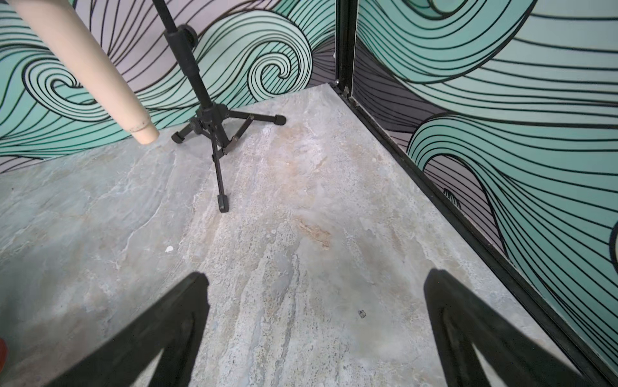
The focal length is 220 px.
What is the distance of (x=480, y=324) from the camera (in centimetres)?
6.0

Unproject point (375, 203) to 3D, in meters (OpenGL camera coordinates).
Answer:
(0.087, -0.016, -0.304)

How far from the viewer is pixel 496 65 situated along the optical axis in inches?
8.03

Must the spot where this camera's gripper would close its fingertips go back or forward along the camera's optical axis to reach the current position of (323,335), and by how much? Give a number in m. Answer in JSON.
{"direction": "forward", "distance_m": 0.104}

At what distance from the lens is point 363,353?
0.19 metres

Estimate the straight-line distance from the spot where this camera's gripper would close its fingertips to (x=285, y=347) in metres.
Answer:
0.13

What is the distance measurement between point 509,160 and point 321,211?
209mm

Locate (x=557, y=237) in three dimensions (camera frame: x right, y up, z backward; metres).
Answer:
(0.225, -0.040, -0.199)

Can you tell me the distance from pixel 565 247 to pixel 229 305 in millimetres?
320

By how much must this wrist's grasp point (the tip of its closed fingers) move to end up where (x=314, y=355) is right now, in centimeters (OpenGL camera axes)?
(-0.4, -8.2, -9.5)

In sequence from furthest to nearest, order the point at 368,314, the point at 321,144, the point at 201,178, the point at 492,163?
the point at 321,144 > the point at 201,178 > the point at 492,163 > the point at 368,314

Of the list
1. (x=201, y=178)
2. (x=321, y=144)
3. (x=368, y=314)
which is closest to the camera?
(x=368, y=314)

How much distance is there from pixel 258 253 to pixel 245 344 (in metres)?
0.09

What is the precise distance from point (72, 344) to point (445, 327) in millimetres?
315

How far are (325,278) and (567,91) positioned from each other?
0.25 metres

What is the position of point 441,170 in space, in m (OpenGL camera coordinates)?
(0.179, 0.027, -0.302)

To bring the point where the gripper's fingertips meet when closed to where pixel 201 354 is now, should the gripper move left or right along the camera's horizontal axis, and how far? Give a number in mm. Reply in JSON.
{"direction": "left", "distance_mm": 50}

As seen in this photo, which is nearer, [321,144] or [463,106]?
[463,106]

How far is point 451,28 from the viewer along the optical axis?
0.772ft

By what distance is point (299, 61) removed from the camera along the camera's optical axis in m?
0.45

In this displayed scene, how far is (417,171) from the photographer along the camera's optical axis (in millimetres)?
339

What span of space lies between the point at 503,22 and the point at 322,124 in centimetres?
28.4

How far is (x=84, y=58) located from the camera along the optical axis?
0.20 m

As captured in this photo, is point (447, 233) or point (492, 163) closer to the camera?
point (492, 163)

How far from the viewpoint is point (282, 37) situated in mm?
411

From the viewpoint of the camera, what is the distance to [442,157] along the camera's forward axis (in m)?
0.30
